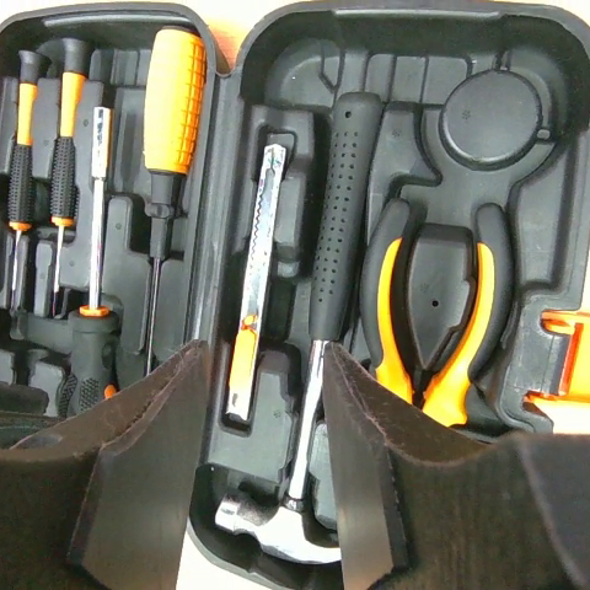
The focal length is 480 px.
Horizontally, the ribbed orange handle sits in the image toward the left.
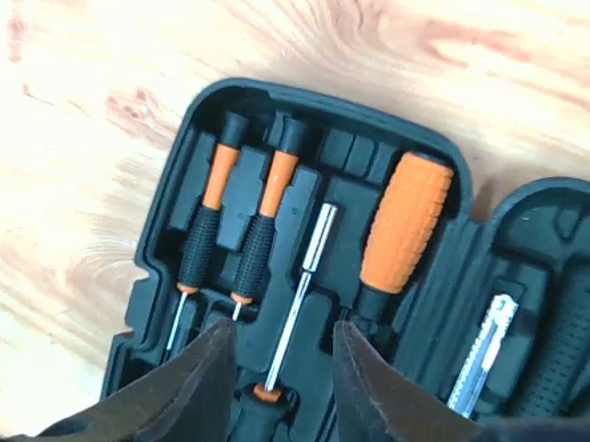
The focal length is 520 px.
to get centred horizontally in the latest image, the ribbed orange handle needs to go left.
